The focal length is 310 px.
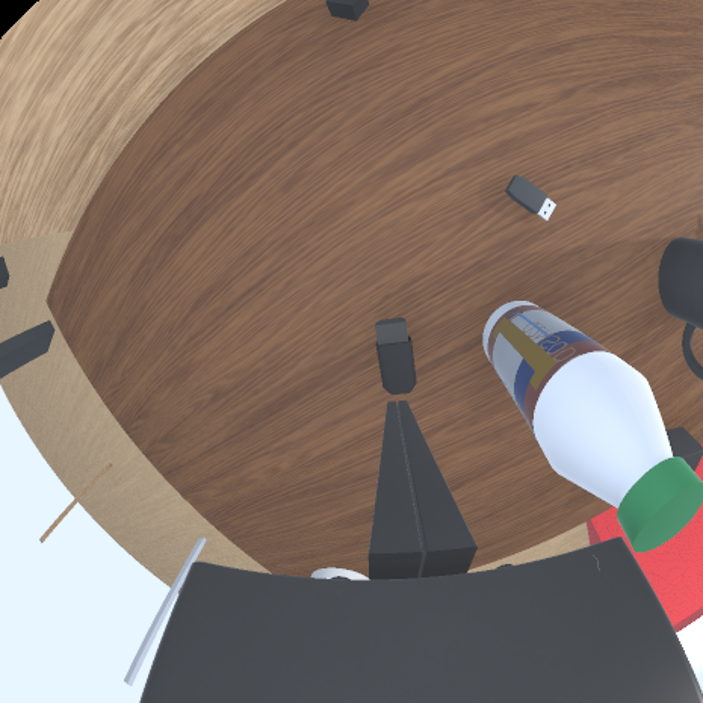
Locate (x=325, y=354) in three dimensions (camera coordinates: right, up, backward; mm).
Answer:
(-19, -2, -231)

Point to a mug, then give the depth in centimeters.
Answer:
[700,303], 11.5 centimeters

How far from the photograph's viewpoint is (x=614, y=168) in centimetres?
14.2

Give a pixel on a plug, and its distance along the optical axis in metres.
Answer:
(395, 356), 0.205 metres

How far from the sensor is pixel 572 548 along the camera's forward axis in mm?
1406

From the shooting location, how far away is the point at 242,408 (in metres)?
0.263

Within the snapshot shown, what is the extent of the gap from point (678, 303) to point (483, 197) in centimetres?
17.9

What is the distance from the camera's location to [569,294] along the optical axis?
184 mm

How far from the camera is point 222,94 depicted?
17.0cm

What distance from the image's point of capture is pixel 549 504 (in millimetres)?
251

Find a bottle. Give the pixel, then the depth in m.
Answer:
(594, 421), 0.079 m

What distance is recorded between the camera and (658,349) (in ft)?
0.584

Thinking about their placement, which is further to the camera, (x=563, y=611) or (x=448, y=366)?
(x=448, y=366)

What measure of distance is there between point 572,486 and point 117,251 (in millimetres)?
507

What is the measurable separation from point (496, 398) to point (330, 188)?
19.6cm

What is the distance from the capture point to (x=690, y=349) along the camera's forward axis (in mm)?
143

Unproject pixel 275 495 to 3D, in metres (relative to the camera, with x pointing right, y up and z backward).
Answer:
(-0.082, -0.150, -0.298)

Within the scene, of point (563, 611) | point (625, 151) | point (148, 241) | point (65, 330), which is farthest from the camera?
point (65, 330)

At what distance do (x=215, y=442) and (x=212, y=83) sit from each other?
32.7cm

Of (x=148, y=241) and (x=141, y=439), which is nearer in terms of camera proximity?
(x=148, y=241)
